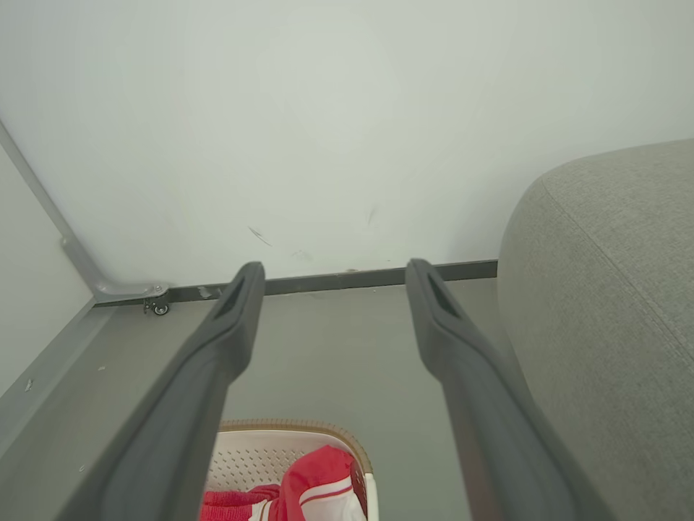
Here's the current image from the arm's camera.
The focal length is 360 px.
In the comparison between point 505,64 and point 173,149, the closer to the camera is point 505,64.
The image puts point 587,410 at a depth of 12.3 inches.
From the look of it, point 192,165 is 29.0 inches from the camera.
